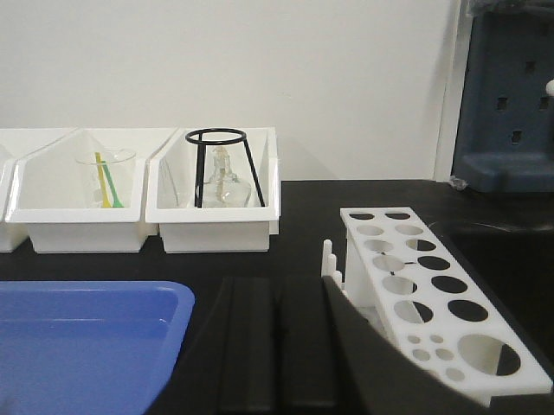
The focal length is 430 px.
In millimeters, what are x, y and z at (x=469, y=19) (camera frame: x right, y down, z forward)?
(304, -274, 674)

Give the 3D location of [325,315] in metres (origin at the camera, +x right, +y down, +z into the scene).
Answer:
(0.011, 0.027, 0.095)

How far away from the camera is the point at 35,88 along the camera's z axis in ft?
2.386

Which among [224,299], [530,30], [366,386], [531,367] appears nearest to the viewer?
[366,386]

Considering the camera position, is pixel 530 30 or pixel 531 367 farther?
pixel 530 30

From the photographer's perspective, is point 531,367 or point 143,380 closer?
point 531,367

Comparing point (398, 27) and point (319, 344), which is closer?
point (319, 344)

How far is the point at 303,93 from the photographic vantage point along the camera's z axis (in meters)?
0.730

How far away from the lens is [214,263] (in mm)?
506

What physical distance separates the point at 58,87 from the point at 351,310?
765mm

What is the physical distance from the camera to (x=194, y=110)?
29.14 inches

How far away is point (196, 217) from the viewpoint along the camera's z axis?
0.487m

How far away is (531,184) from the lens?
0.661 m

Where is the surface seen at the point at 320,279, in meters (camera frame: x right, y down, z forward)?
(0.012, 0.022, 0.111)

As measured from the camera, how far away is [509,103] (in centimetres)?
70.5

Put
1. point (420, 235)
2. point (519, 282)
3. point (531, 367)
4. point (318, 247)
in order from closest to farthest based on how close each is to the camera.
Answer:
point (531, 367) → point (420, 235) → point (318, 247) → point (519, 282)

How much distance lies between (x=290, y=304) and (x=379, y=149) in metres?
0.698

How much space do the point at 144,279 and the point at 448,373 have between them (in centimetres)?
34.4

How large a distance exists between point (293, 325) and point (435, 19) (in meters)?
0.719

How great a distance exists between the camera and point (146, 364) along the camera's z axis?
1.170 ft

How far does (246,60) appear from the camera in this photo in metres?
0.711

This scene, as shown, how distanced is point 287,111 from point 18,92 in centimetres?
45.5

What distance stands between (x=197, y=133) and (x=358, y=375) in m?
0.549
